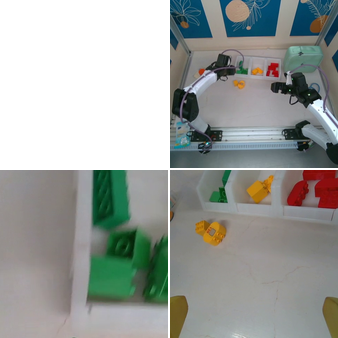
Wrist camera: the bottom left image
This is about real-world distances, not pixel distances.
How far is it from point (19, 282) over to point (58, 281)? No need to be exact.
Approx. 3 cm.
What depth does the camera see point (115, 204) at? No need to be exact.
Approx. 24 cm.
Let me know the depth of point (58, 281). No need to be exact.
Approx. 25 cm.
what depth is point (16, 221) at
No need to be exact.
Approx. 26 cm.
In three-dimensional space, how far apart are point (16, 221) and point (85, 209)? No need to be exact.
Approx. 10 cm.
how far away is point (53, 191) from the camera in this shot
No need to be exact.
Approx. 27 cm.
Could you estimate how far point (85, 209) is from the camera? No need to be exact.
Approx. 19 cm.
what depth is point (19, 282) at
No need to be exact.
Approx. 24 cm.
